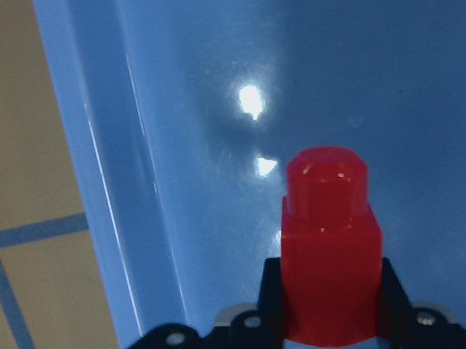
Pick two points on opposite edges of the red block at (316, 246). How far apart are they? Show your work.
Physical size ≈ 3.1 cm
Opposite edges: (281, 246), (381, 246)
Apparent size = 381 - 281 = 100 px
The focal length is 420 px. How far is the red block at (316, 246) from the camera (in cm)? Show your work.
Distance = focal length · physical size / apparent size = 420 · 3.1 / 100 = 13.0 cm
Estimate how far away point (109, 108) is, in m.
0.198
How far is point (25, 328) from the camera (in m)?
0.238
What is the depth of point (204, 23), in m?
0.207
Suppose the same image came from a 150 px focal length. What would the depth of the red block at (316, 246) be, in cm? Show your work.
Distance = focal length · physical size / apparent size = 150 · 3.1 / 100 = 4.7 cm
